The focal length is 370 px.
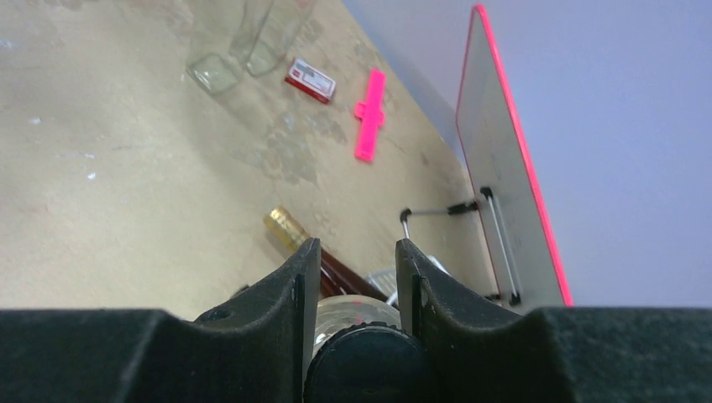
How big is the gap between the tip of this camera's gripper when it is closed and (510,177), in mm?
274

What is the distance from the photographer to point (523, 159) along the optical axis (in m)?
0.314

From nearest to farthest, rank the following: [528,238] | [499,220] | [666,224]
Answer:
1. [528,238]
2. [499,220]
3. [666,224]

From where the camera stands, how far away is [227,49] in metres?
0.482

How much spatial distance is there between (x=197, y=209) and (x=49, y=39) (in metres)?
0.232

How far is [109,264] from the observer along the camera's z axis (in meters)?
0.349

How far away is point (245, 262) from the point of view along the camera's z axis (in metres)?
0.415

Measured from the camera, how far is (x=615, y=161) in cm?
50.8

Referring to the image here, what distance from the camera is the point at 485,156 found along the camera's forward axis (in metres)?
0.466

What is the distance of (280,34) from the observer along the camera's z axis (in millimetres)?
533

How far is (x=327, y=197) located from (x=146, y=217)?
21.5 cm

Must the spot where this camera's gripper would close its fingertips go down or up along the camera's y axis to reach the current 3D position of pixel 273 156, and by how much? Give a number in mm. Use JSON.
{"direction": "up", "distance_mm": 81}

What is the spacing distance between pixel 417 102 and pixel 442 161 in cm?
11.6

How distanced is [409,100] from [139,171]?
432 millimetres

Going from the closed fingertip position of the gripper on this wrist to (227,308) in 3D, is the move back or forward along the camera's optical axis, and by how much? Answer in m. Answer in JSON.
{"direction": "back", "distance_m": 0.071}

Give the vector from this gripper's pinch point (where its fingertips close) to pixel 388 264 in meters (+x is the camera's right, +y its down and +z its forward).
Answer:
(0.037, 0.065, 0.363)

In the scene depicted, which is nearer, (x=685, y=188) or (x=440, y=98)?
(x=685, y=188)

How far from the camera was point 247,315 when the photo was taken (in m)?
0.073

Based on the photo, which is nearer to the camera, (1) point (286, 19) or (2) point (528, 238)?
(2) point (528, 238)

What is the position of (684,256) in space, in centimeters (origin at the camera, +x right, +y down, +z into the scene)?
(46.6, 7.1, 52.1)

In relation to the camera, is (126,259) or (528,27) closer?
(126,259)

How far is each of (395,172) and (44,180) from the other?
423mm

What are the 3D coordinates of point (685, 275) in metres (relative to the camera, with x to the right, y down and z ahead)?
(0.480, 0.101, 0.535)

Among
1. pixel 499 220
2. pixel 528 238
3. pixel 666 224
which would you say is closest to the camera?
pixel 528 238

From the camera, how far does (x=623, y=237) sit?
56.1 centimetres

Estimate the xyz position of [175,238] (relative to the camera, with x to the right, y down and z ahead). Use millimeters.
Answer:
(-199, 32, 385)

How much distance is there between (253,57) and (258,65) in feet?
0.045
